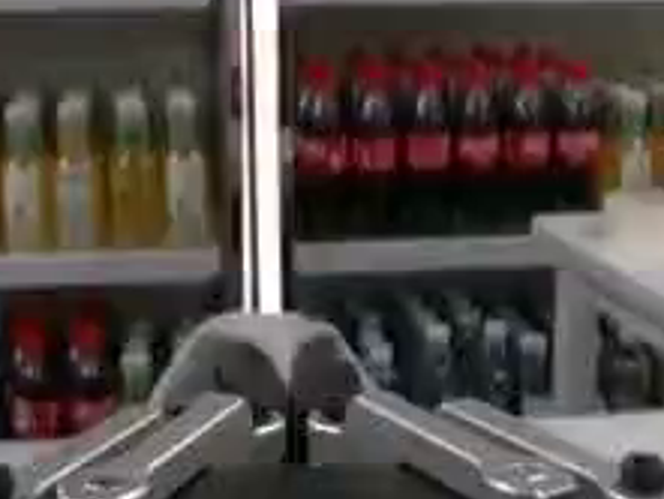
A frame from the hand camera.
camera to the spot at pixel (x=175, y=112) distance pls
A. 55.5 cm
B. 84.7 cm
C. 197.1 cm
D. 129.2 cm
D
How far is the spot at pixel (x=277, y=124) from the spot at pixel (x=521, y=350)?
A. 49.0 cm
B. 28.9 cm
A
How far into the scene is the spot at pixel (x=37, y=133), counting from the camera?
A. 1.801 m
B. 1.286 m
B
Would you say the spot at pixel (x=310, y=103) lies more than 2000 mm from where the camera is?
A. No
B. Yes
A
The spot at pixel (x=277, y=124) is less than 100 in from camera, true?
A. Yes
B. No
A
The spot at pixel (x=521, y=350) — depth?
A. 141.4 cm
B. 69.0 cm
A
